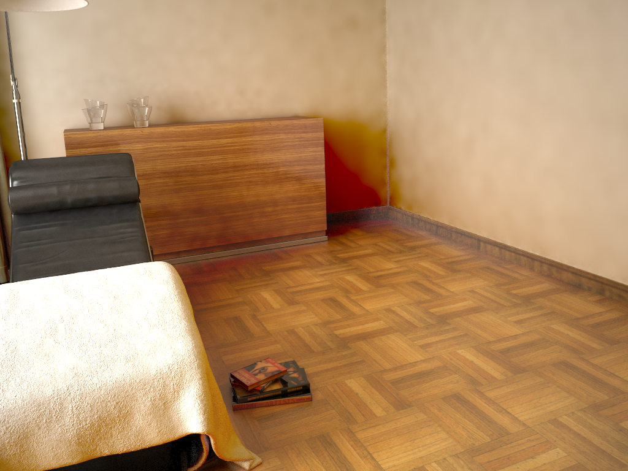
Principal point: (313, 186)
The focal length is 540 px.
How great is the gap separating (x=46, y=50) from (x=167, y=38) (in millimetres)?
766

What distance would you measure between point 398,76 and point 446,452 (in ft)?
10.4

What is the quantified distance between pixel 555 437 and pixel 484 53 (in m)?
2.37

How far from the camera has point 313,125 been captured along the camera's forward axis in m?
3.79

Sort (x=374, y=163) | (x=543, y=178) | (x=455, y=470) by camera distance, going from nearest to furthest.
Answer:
(x=455, y=470), (x=543, y=178), (x=374, y=163)

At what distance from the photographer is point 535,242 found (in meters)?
3.17

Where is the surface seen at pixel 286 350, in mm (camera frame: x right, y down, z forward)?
(-117, 699, 2314)

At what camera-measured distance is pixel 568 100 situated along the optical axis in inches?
112

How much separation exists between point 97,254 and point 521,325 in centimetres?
195

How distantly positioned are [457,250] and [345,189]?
1166 millimetres

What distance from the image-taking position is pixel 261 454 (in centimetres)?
165

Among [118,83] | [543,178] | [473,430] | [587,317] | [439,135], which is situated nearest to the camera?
[473,430]

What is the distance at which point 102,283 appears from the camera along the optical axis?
1.73m

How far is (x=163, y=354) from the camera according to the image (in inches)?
59.3

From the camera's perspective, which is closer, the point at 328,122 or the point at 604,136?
the point at 604,136

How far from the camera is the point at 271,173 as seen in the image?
147 inches

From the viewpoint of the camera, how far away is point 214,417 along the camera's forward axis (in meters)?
1.55

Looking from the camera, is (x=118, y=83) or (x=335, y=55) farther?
(x=335, y=55)

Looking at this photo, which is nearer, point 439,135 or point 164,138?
point 164,138

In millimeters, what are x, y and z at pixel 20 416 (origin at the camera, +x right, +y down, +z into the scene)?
(-719, 562, 1327)

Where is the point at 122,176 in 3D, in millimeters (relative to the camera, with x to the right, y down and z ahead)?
(-945, -48, 2671)

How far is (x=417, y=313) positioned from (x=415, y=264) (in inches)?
30.2

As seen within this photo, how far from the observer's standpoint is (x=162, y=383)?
4.79ft
